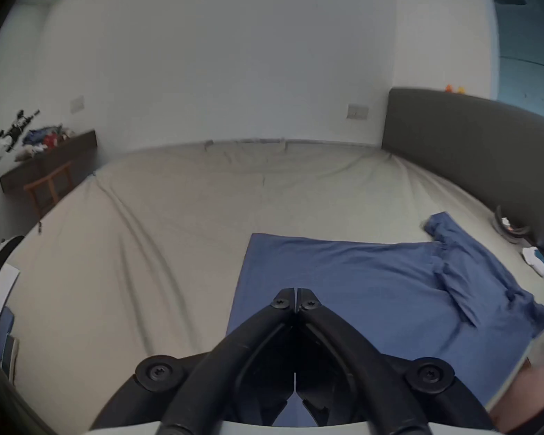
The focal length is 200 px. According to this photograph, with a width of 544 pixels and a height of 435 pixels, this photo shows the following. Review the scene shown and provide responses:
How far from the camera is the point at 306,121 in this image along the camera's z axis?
48.25 inches

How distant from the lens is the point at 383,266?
35.1 cm

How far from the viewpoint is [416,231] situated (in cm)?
43.9

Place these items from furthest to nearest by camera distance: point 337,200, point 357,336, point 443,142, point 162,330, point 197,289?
point 443,142
point 337,200
point 197,289
point 162,330
point 357,336

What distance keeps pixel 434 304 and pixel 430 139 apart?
1043 mm

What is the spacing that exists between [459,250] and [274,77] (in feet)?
4.25

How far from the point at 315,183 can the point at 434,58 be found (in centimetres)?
116.2

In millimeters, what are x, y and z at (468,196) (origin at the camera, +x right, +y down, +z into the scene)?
(923, -83, 616)

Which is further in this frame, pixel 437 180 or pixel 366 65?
pixel 366 65

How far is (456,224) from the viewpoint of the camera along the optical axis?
42.7 centimetres

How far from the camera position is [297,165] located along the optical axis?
846 mm

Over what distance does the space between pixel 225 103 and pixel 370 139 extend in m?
1.10

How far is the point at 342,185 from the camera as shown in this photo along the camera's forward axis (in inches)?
26.45

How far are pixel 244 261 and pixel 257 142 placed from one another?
1.00m

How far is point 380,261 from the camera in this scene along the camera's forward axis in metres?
0.36

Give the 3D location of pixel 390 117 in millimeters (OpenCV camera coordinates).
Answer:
(860, -739, 1149)

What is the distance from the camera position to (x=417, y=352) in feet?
0.63

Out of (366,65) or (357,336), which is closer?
(357,336)

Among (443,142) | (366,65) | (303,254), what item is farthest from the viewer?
(366,65)

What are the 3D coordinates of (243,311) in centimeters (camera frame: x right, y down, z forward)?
(-4.7, 14.6, 28.5)

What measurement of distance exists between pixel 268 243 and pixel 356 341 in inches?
14.36

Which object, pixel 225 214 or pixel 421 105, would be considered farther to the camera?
pixel 421 105

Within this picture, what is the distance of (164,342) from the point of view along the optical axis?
9.01 inches
